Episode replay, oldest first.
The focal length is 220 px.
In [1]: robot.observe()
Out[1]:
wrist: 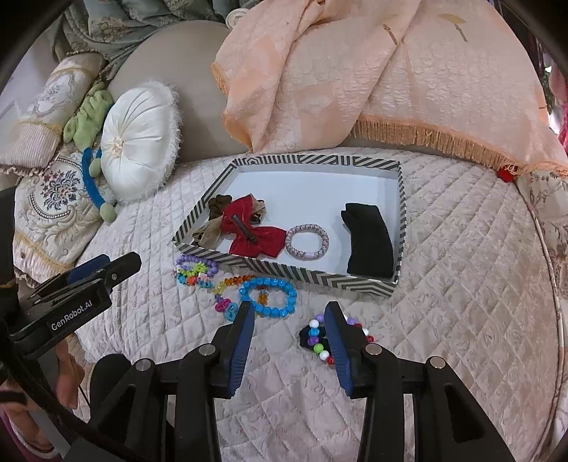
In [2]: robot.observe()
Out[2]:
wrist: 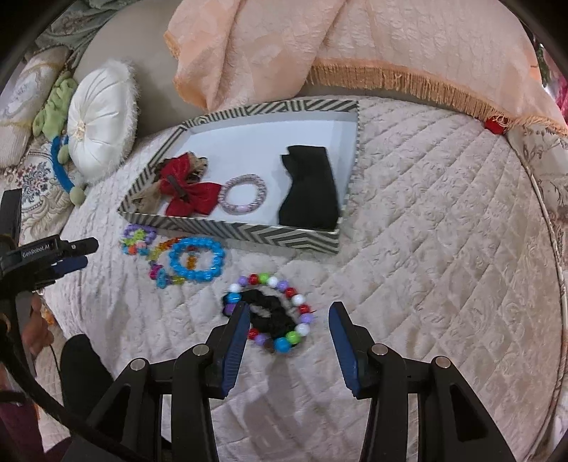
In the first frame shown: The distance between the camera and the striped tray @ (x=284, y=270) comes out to 0.249 metres.
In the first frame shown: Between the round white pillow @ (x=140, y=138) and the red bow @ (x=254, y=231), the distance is 0.454 metres.
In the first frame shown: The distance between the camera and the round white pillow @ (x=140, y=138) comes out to 0.431 metres.
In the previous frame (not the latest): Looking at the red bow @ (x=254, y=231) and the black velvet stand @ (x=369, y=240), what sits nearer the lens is the black velvet stand.
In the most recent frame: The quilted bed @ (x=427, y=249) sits 0.167 metres from the camera.
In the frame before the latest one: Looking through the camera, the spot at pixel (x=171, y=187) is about 0.525 metres away.
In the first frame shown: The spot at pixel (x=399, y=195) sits 0.288 metres from the camera.
